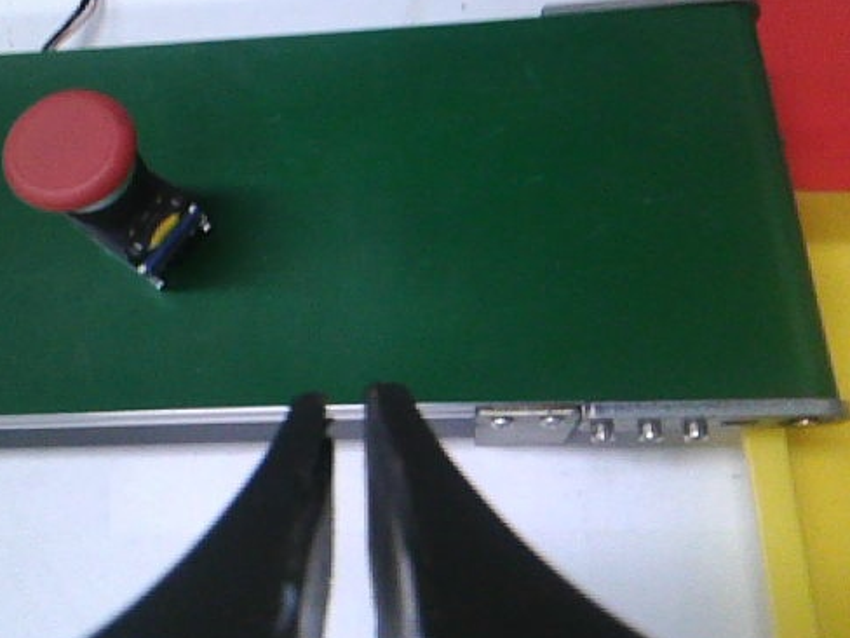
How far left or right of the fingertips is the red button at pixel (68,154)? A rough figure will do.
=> 0.08 meters left
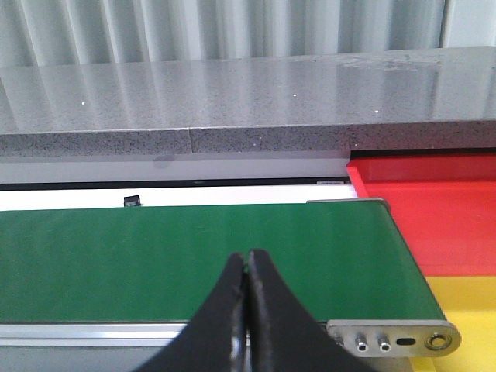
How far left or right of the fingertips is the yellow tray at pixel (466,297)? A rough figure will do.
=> 0.18 meters right
